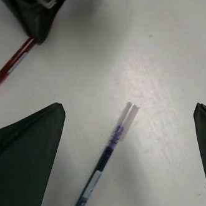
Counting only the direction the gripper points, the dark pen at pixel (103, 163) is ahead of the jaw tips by 2 centimetres.
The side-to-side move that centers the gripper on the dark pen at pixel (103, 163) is 3 centimetres left.
